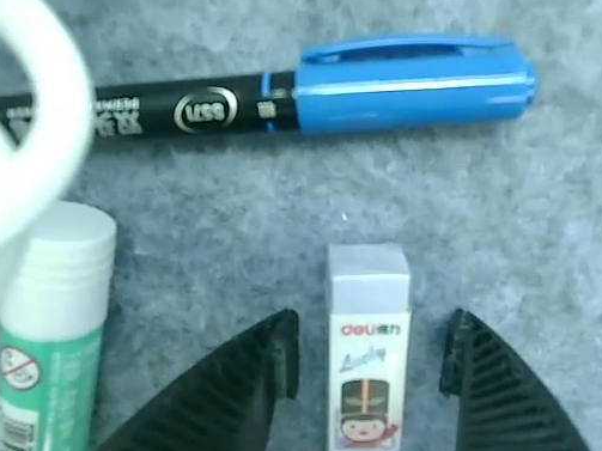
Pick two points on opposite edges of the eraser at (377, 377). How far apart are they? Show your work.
Actual span: about 1.5 cm
Opposite edges: (328, 377), (405, 378)
Apparent span = sqrt((405 - 328)^2 + (378 - 377)^2) = 77 px
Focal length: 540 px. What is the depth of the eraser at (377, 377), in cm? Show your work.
Depth = focal length * actual span / apparent span = 540 * 1.5 / 77 = 10.5 cm
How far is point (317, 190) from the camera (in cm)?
11.0
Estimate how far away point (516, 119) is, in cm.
9.5
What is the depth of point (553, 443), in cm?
8.6
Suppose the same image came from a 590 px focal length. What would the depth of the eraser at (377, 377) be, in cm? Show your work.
Depth = focal length * actual span / apparent span = 590 * 1.5 / 77 = 11.5 cm
